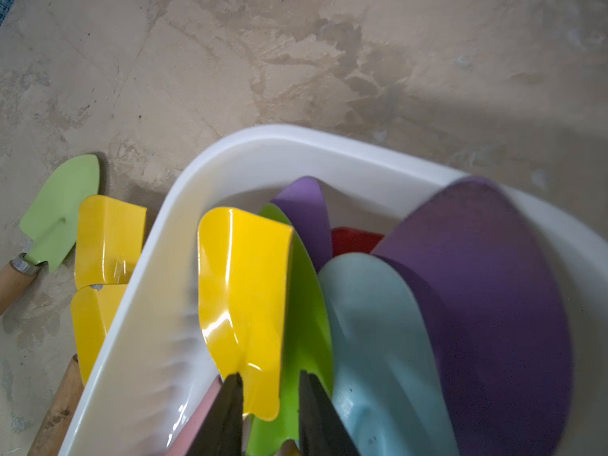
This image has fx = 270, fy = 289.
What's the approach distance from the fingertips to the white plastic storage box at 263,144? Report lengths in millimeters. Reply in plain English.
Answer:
The approach-axis offset between the TCP and the white plastic storage box at 263,144 is 53mm.
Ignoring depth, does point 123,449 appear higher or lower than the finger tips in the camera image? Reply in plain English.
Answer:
Point 123,449 is lower in the camera image.
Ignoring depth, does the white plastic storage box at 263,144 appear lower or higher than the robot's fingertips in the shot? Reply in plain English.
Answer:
The white plastic storage box at 263,144 is higher in the shot.
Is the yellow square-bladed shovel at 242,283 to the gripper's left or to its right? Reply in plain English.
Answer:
The yellow square-bladed shovel at 242,283 lies to the gripper's left.
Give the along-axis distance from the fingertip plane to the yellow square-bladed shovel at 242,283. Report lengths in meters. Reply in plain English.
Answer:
The along-axis distance from the fingertips to the yellow square-bladed shovel at 242,283 works out to 0.027m.
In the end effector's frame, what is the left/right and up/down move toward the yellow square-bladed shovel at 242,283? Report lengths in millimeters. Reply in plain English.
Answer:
To line the gripper up with the yellow square-bladed shovel at 242,283 in its own frame, it should move 11mm to the left and 24mm up.
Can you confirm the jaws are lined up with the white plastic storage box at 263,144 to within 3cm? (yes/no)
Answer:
No
